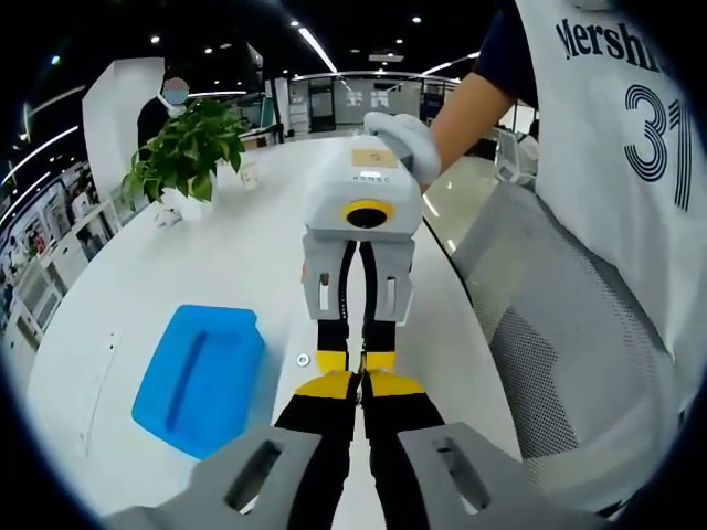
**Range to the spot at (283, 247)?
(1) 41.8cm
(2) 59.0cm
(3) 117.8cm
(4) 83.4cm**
1

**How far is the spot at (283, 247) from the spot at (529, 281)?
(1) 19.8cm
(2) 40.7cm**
2

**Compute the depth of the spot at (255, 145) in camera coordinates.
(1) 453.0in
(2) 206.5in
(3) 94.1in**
3

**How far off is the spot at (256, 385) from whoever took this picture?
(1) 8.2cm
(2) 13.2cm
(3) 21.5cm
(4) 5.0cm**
3

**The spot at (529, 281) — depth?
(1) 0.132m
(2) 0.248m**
2

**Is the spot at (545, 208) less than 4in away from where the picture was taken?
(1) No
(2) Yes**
1

